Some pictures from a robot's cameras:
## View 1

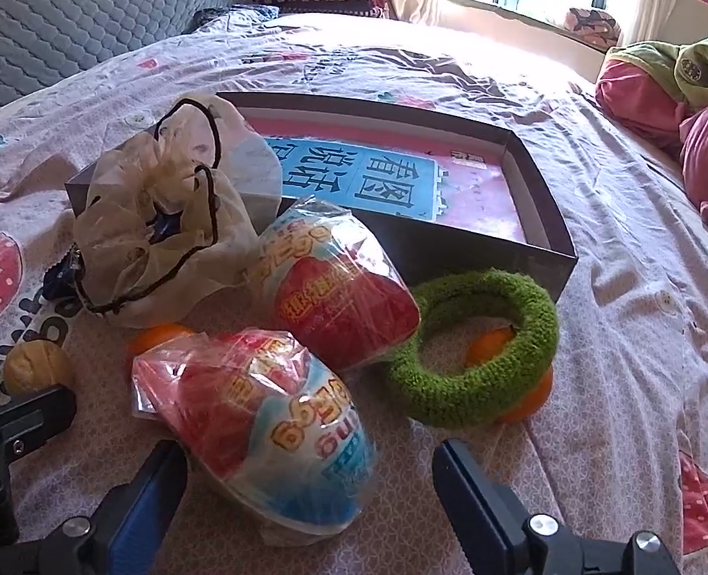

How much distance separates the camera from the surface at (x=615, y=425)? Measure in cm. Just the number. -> 15.0
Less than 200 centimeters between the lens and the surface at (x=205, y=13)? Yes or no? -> Yes.
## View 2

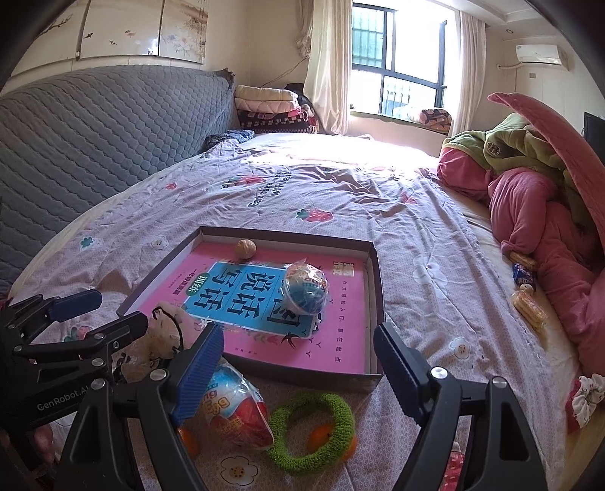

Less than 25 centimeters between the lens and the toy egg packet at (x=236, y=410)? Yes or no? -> Yes.
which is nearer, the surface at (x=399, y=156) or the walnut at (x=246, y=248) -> walnut at (x=246, y=248)
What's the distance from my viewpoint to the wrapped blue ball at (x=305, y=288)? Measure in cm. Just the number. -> 23.6
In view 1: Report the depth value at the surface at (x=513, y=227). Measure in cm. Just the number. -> 24.7
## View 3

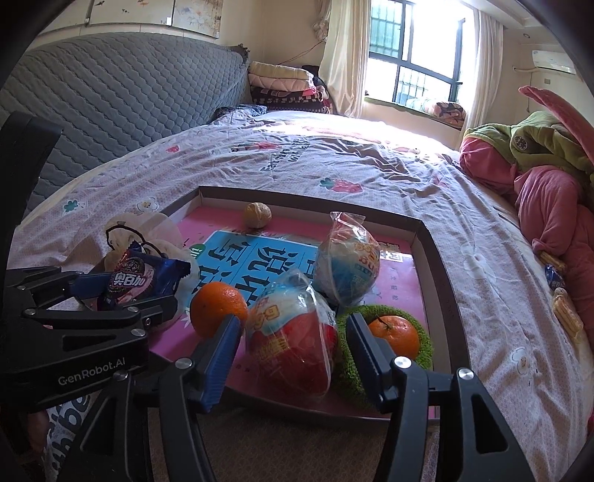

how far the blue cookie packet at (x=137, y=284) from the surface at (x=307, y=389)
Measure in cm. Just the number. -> 12.9
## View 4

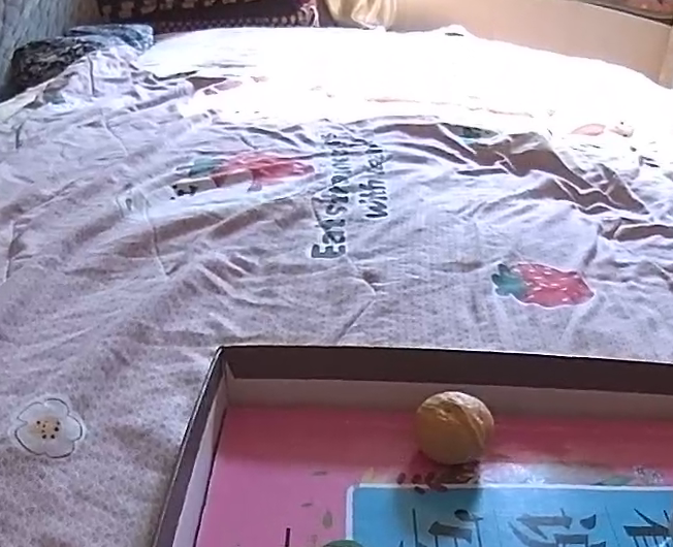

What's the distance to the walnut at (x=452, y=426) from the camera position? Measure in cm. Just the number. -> 25.3
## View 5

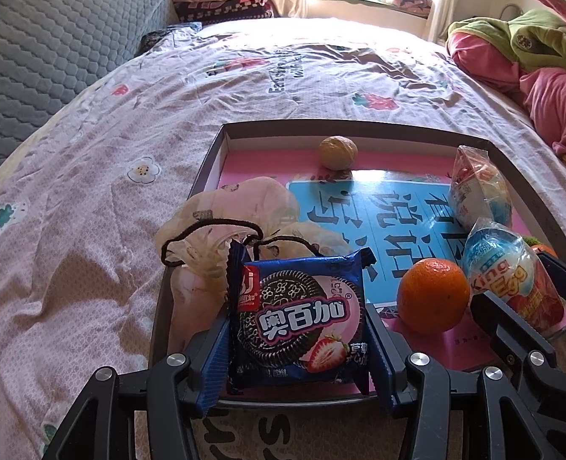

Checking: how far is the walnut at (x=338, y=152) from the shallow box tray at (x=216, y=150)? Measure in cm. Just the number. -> 10.3
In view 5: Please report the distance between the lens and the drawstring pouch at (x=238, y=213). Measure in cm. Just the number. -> 11.3
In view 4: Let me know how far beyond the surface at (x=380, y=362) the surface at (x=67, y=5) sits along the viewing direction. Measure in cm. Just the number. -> 110.9
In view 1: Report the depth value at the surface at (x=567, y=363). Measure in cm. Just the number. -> 17.5
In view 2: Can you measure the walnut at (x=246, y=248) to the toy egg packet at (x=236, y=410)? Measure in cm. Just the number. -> 24.6
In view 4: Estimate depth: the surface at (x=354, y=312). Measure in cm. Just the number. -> 37.7
